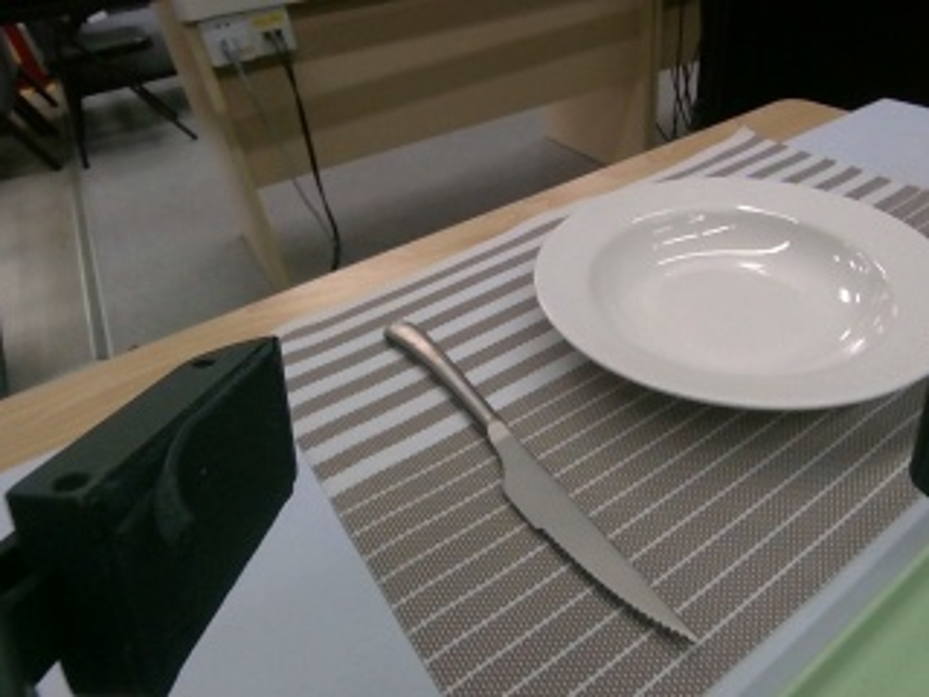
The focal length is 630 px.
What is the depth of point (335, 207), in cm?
213.5
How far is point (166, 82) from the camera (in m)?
3.28
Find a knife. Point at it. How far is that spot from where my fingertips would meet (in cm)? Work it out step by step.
Where the fingertips would meet: pixel (591, 384), depth ≈ 11.2 cm
Knife: pixel (535, 486), depth ≈ 26.7 cm
Forward = object depth − fingertip depth = 26.7 − 11.2 = 15.5 cm
Right of the fingertips ≈ -0.9 cm
Down from the fingertips ≈ 5.2 cm
Total distance = √(forward² + right² + down²) = √(15.5² + (-0.9)² + 5.2²) = 16.4 cm
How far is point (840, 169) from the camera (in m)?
0.48
